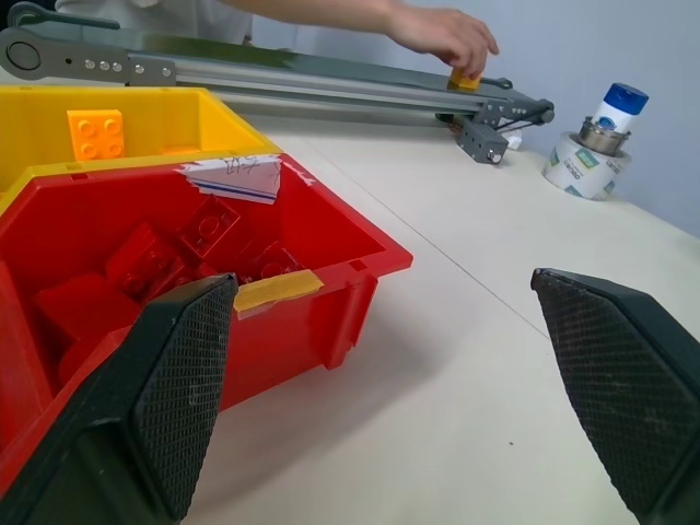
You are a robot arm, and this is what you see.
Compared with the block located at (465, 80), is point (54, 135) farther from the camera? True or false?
False
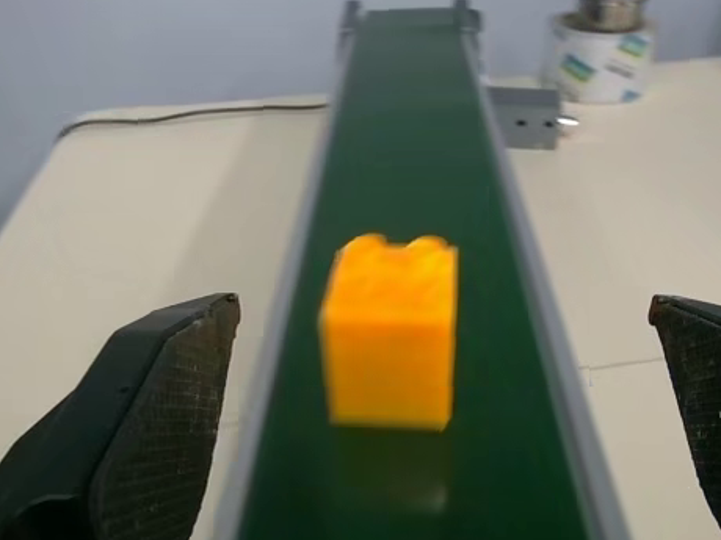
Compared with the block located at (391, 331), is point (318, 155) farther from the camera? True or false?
True
